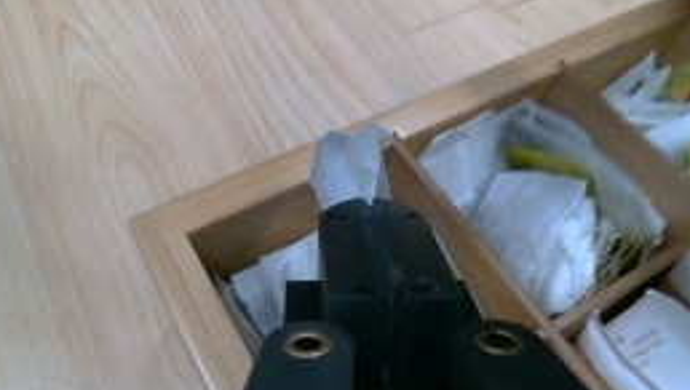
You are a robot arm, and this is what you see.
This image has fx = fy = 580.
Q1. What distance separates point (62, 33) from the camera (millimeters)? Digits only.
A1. 292

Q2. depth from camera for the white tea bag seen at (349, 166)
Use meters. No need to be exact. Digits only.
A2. 0.14

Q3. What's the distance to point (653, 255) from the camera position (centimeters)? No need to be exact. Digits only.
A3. 18

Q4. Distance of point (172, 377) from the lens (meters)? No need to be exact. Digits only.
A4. 0.20

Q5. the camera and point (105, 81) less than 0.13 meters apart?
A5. no

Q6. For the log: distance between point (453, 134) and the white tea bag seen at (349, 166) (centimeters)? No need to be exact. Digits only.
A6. 6

